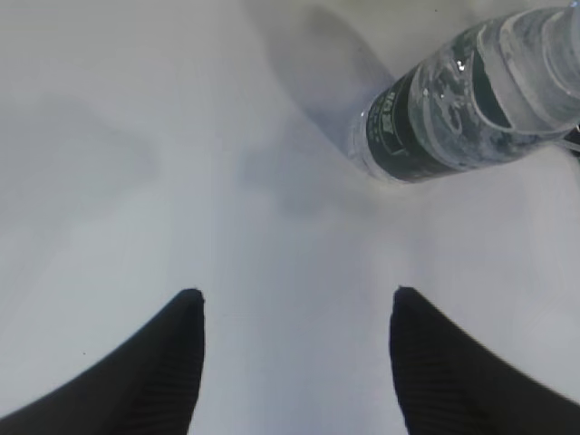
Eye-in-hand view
Prompt: Is the separation between the bottle at pixel x=470, y=100 and the tool tip below 1.9 in? (yes/no)
Response: no

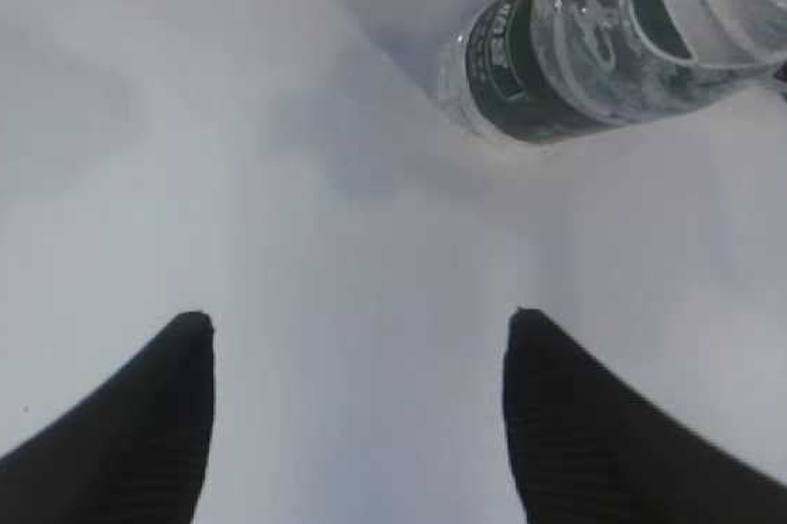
Prompt: Is the separation between the bottle at pixel x=615, y=10 and the tool tip below 2 in? (yes/no)
Response: no

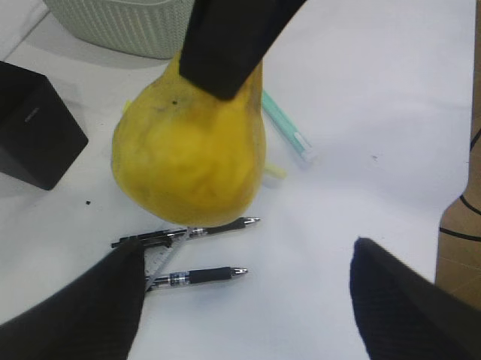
Prompt: Is the separation between the matte black square pen holder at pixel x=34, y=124 and the tool tip below 27 in? (yes/no)
Response: yes

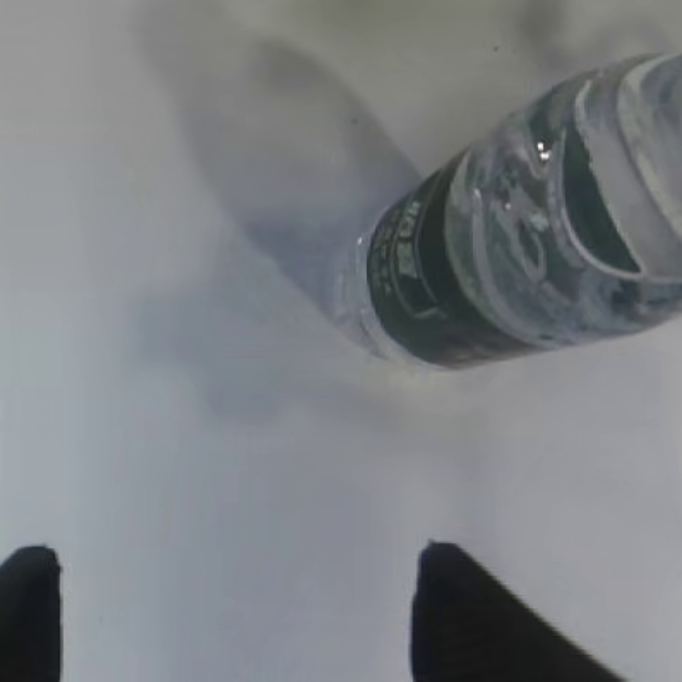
Prompt: Is the separation between the bottle at pixel x=532, y=223 and the tool tip below 6 in? (yes/no)
Response: yes

